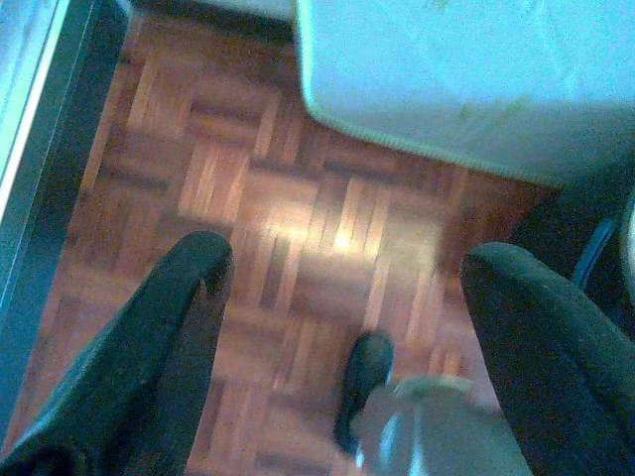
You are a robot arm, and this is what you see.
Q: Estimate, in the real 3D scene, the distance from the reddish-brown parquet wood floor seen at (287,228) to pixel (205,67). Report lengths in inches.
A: 12.2 inches
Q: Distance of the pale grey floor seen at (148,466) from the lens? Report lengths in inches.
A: no pale grey floor in this image
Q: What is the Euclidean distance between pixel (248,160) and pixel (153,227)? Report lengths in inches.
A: 7.4 inches
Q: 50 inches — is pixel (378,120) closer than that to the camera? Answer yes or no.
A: yes
